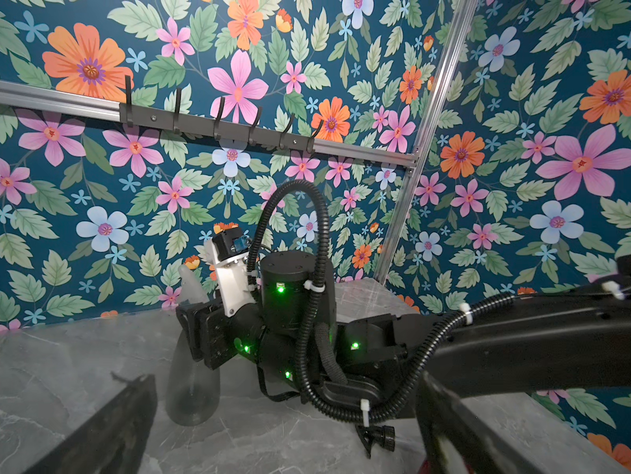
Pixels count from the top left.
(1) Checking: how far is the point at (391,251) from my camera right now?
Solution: 96.2cm
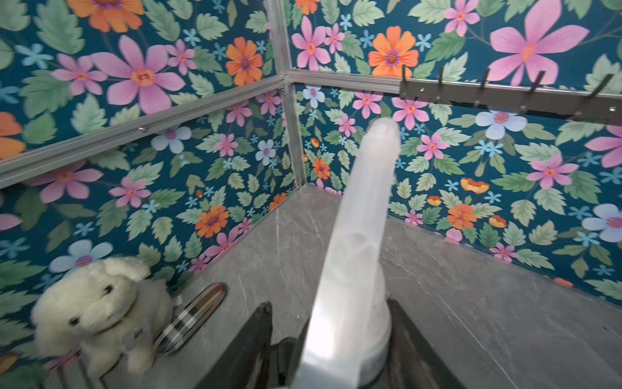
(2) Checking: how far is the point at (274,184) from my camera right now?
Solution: 85.2cm
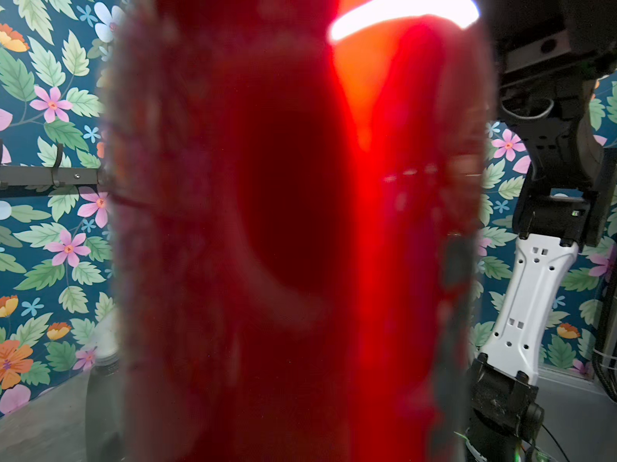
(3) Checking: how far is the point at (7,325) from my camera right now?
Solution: 44.3cm
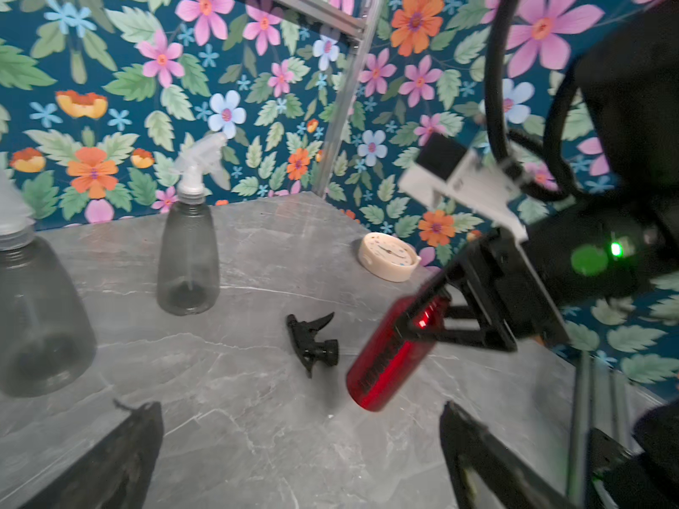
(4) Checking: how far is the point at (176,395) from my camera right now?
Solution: 28.3cm
